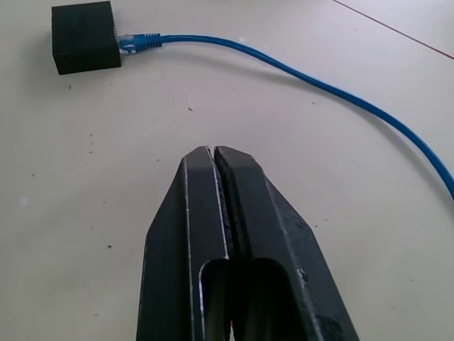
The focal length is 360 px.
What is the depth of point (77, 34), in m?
0.23
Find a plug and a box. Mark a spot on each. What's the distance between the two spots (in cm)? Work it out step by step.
Plug: at (136, 41), depth ~ 24.2 cm
Box: at (85, 37), depth ~ 23.3 cm
Offset in the image plane ~ 3.3 cm
Depth offset = 24.2 - 23.3 = 0.9 cm
Straight-line distance = sqrt(offset in the image plane**2 + depth offset**2) = sqrt(3.3**2 + 0.9**2) = 3.4 cm
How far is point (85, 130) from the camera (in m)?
0.20
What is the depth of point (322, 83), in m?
0.23
